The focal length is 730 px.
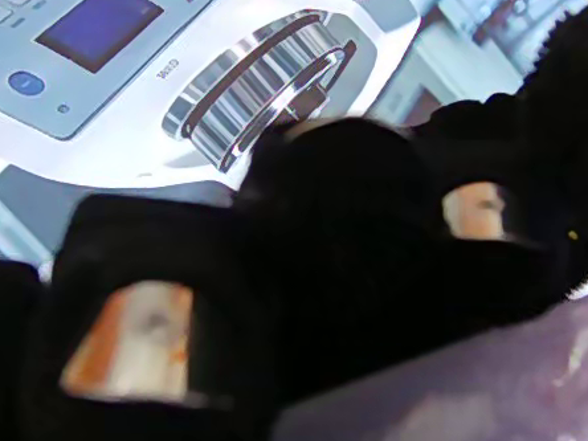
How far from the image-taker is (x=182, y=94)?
0.762 meters

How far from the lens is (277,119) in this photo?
83.7 cm

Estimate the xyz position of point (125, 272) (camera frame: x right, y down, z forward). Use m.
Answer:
(-0.017, 0.005, 0.072)

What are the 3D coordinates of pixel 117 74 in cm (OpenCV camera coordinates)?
(-17.9, -14.8, 72.0)

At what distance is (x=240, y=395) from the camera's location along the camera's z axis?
0.066 m

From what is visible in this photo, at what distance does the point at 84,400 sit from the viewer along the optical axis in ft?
0.209

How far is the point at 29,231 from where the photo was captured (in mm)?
621

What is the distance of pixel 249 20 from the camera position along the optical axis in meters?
0.862

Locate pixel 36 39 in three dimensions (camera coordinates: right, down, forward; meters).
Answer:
(-0.247, -0.174, 0.676)

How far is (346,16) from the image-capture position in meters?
0.988

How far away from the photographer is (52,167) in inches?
25.56

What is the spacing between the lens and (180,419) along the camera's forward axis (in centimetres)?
6.4
